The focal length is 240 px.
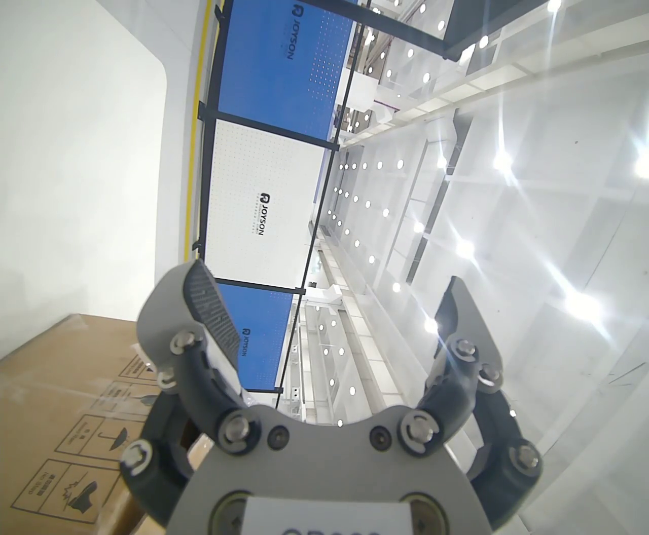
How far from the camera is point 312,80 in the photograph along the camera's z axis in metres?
1.859

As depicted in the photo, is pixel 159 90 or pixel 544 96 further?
pixel 544 96

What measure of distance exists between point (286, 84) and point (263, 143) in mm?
472

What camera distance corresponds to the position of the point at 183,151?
1.632m

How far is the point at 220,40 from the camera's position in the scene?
163.4cm

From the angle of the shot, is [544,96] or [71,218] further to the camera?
[544,96]

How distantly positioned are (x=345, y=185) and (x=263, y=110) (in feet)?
37.597

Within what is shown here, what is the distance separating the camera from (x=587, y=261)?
190.44 inches

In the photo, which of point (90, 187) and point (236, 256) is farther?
point (236, 256)

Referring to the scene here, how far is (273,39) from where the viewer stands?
1.687m

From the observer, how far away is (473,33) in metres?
0.357

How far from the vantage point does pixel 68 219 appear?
0.243 meters

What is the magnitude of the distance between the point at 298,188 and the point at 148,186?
194.1 centimetres

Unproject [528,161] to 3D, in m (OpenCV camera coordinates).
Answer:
(5.067, -2.719, 5.946)

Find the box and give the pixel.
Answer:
[51, 365]

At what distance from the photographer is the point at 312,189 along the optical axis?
88.95 inches

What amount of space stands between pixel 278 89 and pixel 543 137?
22.997ft

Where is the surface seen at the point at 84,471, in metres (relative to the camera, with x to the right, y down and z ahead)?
(-0.151, 0.124, 0.130)
